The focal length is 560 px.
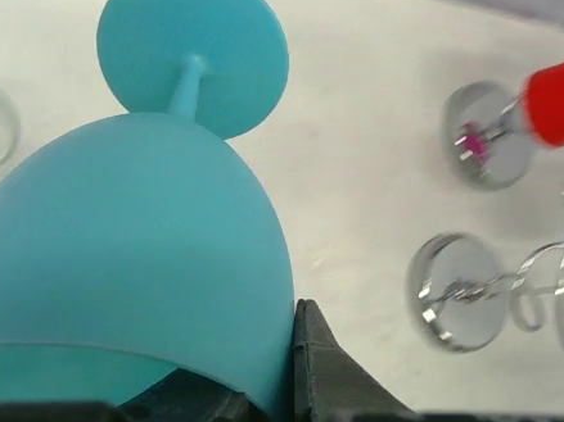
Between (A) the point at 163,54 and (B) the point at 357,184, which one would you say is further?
(B) the point at 357,184

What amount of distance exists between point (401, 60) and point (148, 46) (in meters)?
0.551

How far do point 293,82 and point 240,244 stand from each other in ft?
1.805

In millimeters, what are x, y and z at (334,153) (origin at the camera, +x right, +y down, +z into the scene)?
(61, -66, 644)

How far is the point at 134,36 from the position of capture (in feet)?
0.715

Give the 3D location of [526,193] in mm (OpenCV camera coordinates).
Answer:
(343, -25, 768)

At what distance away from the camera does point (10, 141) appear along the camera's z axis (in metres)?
0.491

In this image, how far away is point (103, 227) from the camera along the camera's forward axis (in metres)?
0.099

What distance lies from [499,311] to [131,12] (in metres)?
0.614

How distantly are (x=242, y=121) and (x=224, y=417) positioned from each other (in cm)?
18.1

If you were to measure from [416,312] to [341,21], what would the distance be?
364 millimetres

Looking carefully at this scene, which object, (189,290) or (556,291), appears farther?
(556,291)

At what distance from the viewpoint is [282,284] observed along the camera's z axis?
0.119 meters

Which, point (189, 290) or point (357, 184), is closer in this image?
point (189, 290)

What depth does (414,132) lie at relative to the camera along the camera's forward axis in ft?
2.306

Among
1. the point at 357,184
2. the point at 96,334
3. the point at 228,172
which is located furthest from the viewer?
the point at 357,184

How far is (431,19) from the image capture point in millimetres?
752

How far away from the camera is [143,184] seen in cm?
11.1

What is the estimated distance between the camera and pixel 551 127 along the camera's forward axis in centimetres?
51.6

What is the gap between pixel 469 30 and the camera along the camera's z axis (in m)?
0.782

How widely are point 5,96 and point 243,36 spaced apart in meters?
0.373

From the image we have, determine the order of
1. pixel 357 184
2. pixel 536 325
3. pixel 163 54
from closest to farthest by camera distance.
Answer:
pixel 163 54
pixel 357 184
pixel 536 325

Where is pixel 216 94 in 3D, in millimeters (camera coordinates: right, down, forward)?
(-26, -47, 229)
